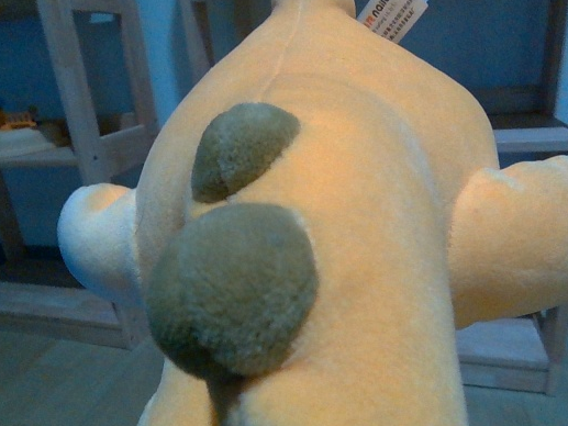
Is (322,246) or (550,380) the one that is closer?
(322,246)

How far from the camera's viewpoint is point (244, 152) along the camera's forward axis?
0.07 metres

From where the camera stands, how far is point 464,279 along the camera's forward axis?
118 millimetres

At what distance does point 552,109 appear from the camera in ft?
2.83

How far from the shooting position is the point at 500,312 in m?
0.13

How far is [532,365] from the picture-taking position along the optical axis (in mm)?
817

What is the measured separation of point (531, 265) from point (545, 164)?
3.0 centimetres

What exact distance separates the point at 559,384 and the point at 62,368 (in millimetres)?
1050

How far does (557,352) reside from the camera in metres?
0.82

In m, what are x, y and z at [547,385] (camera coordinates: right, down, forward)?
(0.499, 0.328, 0.816)

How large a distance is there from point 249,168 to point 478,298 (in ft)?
0.28

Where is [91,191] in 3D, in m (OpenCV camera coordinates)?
(-0.075, -0.008, 0.170)

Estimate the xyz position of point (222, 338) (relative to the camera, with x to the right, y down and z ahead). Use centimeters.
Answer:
(-0.7, 1.3, 4.6)

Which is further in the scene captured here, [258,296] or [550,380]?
[550,380]

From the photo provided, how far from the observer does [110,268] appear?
0.14m

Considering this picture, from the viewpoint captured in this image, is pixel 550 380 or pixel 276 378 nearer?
pixel 276 378

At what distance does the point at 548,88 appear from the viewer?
874 millimetres

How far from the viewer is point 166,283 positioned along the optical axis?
0.160 ft

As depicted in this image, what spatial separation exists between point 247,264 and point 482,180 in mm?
97

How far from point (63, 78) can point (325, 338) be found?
910mm
